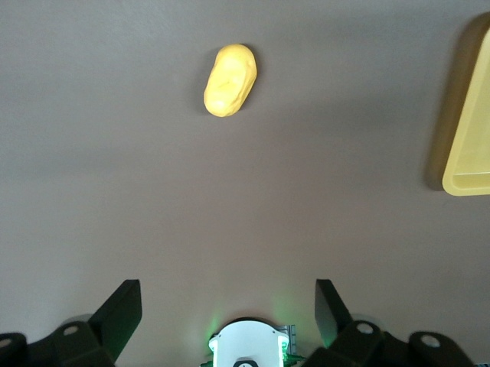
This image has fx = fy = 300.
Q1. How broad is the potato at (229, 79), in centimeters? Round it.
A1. ~6 centimeters

